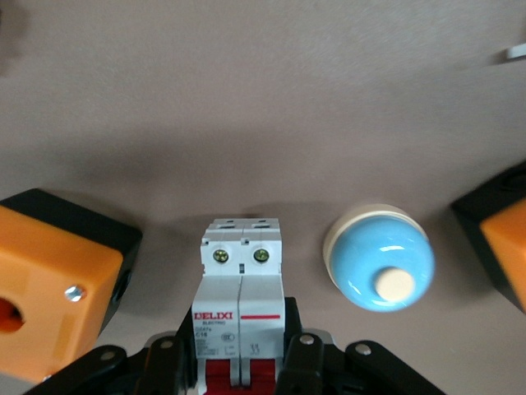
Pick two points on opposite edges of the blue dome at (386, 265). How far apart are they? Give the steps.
Physical size ≈ 5.6 cm
Edge pixels: (343, 225), (420, 296)
Size in the image = sqrt((420 - 343)^2 + (296 - 225)^2) = 105 px
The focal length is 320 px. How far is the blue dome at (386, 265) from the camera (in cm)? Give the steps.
Depth = focal length * physical size / size in the image = 320 * 5.6 / 105 = 17.1 cm
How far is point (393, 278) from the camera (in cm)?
16.4
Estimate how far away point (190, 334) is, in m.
0.126
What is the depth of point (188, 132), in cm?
18.4
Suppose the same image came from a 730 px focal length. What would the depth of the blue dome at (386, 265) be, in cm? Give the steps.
Depth = focal length * physical size / size in the image = 730 * 5.6 / 105 = 38.9 cm
